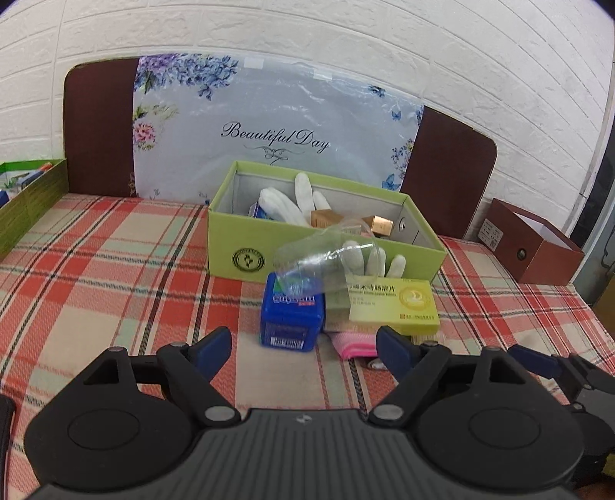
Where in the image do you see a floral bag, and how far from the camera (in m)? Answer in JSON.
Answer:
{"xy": [269, 115], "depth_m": 0.397}

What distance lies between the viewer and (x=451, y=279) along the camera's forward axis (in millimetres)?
426

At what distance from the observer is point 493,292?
42.3cm

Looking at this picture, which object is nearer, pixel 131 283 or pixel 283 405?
pixel 283 405

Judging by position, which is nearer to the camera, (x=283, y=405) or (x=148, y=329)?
(x=283, y=405)

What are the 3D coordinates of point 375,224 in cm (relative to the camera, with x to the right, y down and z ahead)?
(9.8, -4.8, 37.9)

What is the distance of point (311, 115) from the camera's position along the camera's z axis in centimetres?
40.5

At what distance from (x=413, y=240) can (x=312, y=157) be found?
0.207m

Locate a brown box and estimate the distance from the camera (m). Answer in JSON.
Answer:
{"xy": [538, 246], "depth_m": 0.412}

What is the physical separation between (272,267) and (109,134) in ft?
1.221

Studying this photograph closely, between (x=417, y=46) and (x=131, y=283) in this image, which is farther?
(x=417, y=46)

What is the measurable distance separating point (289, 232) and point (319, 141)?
0.726ft

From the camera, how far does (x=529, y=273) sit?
0.452 metres

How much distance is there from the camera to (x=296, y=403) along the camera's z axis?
8.72 inches

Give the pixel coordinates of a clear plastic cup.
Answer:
(327, 254)

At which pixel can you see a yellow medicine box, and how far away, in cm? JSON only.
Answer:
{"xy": [392, 304], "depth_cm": 27.9}

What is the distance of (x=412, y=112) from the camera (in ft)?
1.359

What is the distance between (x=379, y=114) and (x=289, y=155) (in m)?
0.164

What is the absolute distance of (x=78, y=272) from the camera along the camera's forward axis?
26.9 centimetres

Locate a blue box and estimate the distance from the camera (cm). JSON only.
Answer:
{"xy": [292, 319], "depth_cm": 23.7}

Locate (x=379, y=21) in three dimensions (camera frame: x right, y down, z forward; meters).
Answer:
(0.124, -0.388, 0.332)

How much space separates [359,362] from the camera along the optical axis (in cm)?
26.9

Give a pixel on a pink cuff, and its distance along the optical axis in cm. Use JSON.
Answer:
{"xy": [354, 340], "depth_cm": 25.1}
